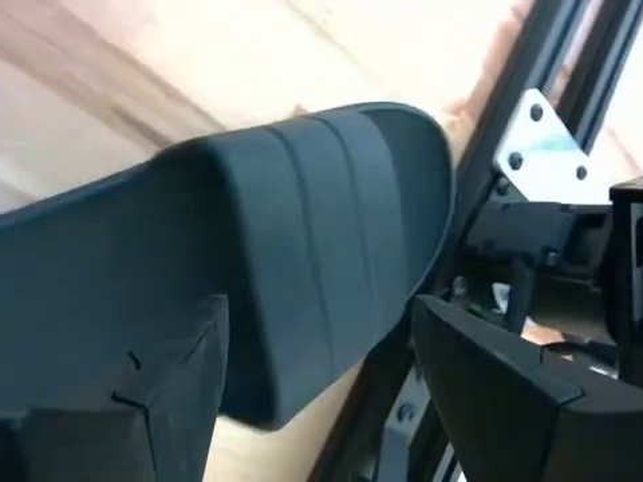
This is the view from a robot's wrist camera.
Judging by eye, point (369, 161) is 0.15 metres from the camera.
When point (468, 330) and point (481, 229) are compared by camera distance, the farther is point (481, 229).
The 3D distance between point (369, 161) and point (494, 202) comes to 0.08 metres.
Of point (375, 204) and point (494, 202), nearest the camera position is point (375, 204).
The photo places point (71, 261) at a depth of 0.14 metres.
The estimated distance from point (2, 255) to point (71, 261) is 0.02 metres.
